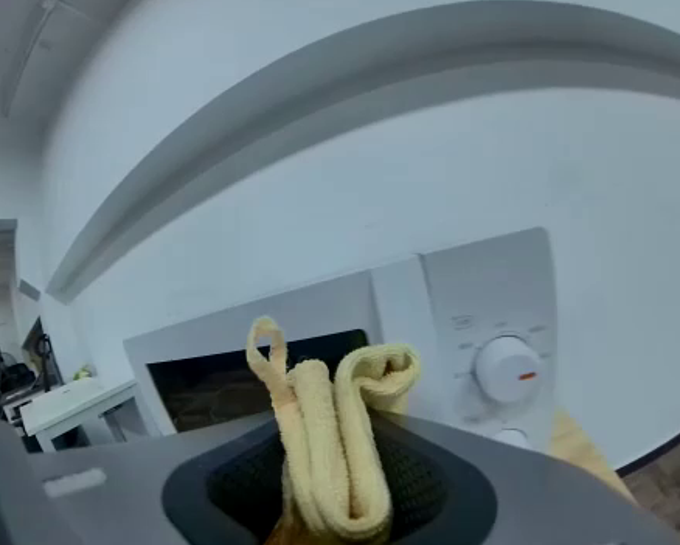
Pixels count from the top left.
Prompt: Is the control dial at (508, 367) nearer the camera than the cloth at (334, 446), or is it the reverse?
Response: the cloth

Prompt: Is the spot at pixel (280, 137) nearer the camera than the spot at pixel (378, 455), or is it the reverse?
Response: the spot at pixel (378, 455)

Prompt: Is the spot at pixel (359, 477) nearer the camera than the spot at pixel (533, 255), or is it the reverse?
Response: the spot at pixel (359, 477)

